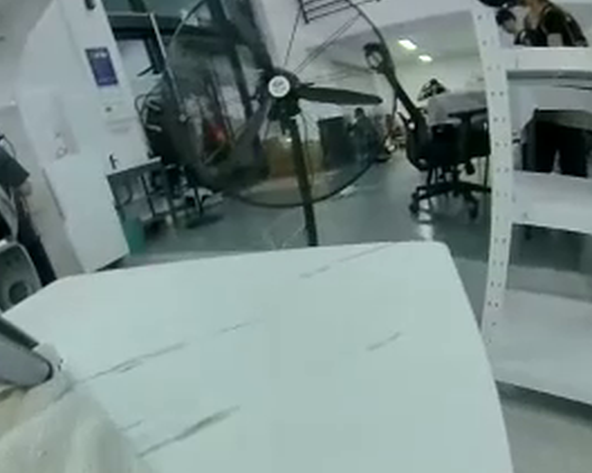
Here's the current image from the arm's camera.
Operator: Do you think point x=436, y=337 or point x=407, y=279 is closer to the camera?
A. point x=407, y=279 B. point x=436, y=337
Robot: B.
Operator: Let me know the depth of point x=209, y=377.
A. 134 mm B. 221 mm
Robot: B.
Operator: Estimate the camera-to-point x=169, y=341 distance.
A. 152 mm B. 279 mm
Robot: B.
